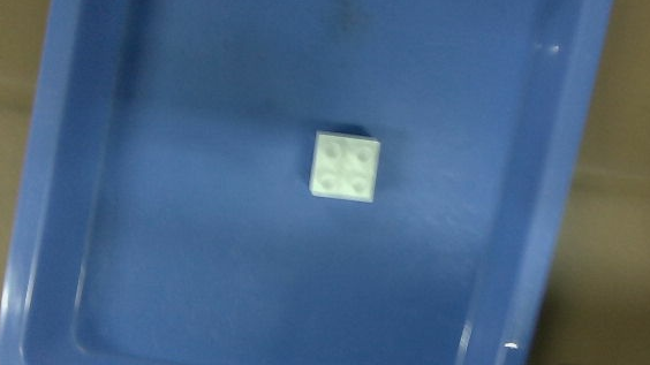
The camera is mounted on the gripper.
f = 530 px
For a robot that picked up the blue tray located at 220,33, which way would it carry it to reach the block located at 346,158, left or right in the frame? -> Right
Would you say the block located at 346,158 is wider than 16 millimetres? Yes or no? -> Yes
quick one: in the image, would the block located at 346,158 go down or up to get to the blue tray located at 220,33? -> Up
